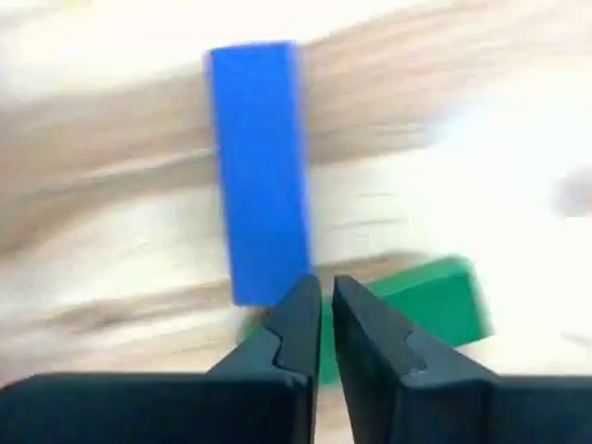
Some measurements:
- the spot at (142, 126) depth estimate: 0.13 metres
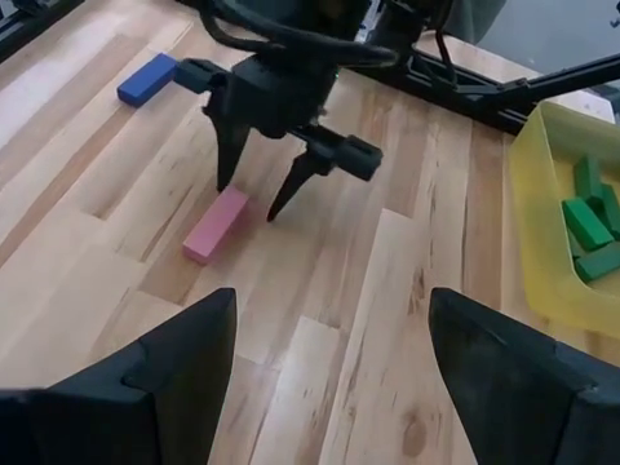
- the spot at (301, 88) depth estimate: 0.28 metres
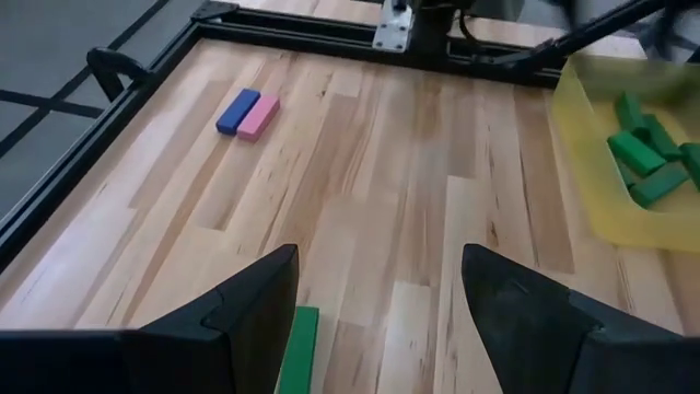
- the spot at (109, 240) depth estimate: 0.35 metres
